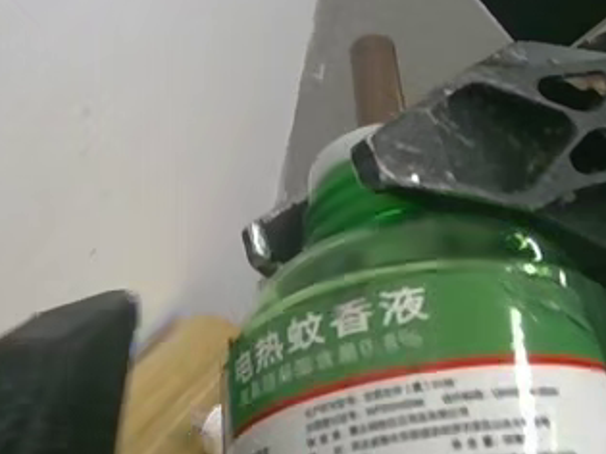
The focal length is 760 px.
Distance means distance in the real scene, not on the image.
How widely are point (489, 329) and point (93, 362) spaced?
42 mm

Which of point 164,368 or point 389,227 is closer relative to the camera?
point 389,227

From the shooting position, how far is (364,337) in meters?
0.078

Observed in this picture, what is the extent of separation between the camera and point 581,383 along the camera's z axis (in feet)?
0.254

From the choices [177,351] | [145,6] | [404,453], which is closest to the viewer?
[404,453]

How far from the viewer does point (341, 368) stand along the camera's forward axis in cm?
7.7

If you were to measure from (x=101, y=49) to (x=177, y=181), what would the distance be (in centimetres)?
14.9

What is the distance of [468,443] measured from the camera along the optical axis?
0.071 m

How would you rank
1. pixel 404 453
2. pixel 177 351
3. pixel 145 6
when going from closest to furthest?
pixel 404 453, pixel 145 6, pixel 177 351

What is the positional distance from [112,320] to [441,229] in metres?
0.039

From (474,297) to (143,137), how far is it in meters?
0.408

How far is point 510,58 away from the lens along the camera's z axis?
0.100 meters

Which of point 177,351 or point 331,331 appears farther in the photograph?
point 177,351

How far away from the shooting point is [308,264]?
0.087 metres

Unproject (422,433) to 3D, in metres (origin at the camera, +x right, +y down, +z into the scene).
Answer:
(0.011, 0.020, 0.072)

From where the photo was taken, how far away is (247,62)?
0.590 metres

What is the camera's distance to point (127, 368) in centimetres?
9.2

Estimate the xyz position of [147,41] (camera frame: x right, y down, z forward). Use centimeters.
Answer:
(-8.9, -10.6, 43.9)

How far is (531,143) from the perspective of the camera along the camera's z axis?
0.092 metres

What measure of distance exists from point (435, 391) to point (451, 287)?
0.011 m

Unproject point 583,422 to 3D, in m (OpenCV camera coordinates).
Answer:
(0.028, 0.019, 0.075)

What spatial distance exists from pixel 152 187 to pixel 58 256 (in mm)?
103
